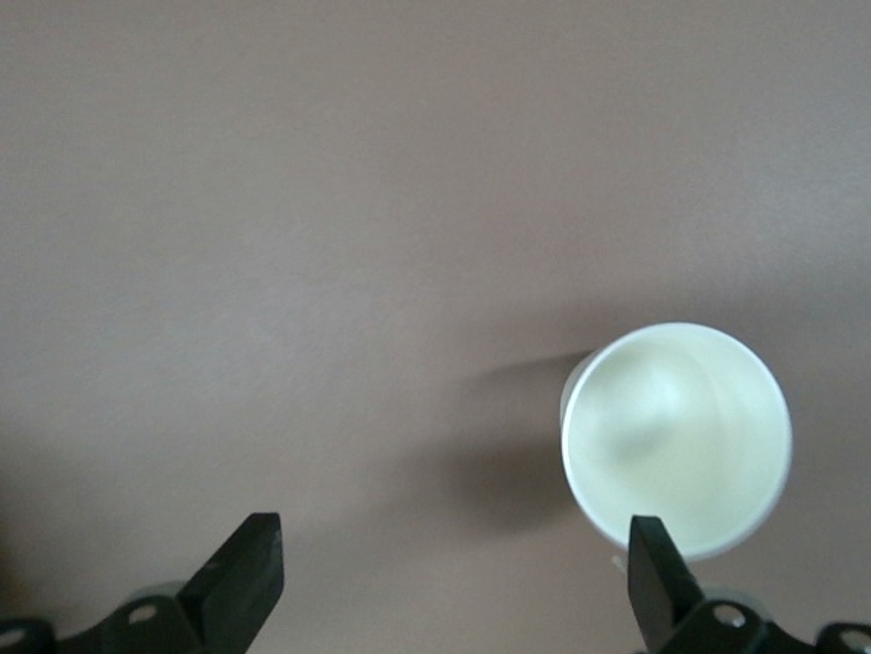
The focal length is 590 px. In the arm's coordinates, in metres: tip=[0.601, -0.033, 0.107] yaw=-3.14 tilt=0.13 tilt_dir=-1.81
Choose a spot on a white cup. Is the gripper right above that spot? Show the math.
White cup: at (675, 415)
Going straight down, the gripper lands at: (463, 467)
Offset right in the picture ≈ 0.090 m
Offset up in the picture ≈ 0.026 m
Picture right, in the arm's axes = (cos(yaw), sin(yaw)) = (cos(-3.14), sin(-3.14)) = (-1.000, -0.002)
Picture up, in the arm's axes = (-sin(yaw), cos(yaw)) = (0.002, -1.000)
Move = offset right × picture right + offset up × picture up = 0.090 × (-1.000, -0.002) + 0.026 × (0.002, -1.000) = (-0.090, -0.026) m
New position = tip + move = (0.601, -0.033) + (-0.090, -0.026) = (0.511, -0.059) m
Length of the move = √((-0.090)² + (-0.026)²) = 0.094 m
Lined up (within 0.02 m)? 0.094 ≥ 0.02, so no
